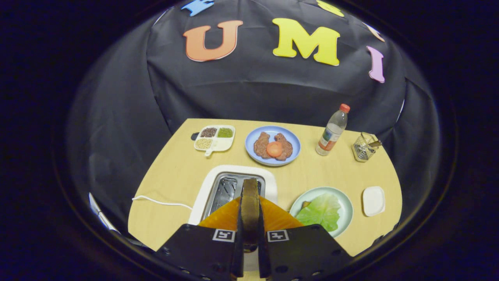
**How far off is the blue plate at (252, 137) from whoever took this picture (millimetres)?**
Estimated at 487 millimetres.

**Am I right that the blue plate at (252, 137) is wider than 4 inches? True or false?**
True

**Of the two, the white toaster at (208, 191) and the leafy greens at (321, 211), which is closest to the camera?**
The white toaster, I think.

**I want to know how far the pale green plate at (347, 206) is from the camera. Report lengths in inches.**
Close to 9.4 inches.

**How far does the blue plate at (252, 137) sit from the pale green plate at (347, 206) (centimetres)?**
Close to 44.6 centimetres.

